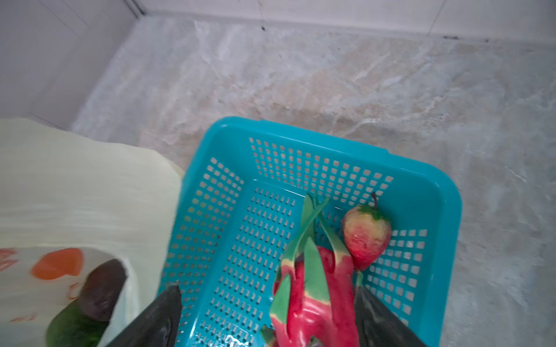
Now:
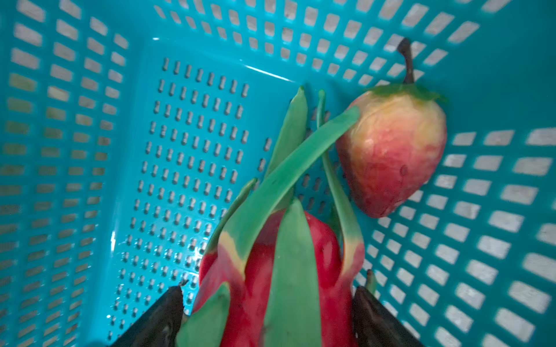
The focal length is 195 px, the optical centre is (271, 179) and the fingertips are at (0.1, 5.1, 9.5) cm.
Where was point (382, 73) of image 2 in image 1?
[365, 204]
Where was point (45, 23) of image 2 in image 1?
[211, 171]
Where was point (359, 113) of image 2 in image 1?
[349, 216]
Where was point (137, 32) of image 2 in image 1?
[246, 177]
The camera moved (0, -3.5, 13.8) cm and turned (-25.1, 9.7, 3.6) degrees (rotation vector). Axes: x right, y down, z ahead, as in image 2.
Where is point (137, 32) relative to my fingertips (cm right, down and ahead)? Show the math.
In image 1: (246, 177)
Lens distortion: small
Without the rotation = (246, 177) rotated by (25.1, -9.7, -3.6) degrees = (203, 86)
Shift in x = 203 - 137 = 66 px
Pixels from centre = 203 - 271 = -68 px
Depth = (focal length · move right - pixels from centre · move ahead) / shift = (195 · 0 - (-68) · 13.8) / 66 = (0 - (-938.4)) / 66 = 938.4 / 66 = 14.2 cm
Right of the camera ≈ -9.8 cm
Down from the camera ≈ -10.0 cm
From the fingertips = (right, down, depth) - fingertips = (-9.8, -10.0, 14.2) - (0.1, 5.1, 9.5) = (-9.9, -15.1, 4.7) cm
Would the fingertips close on that exact spot? no
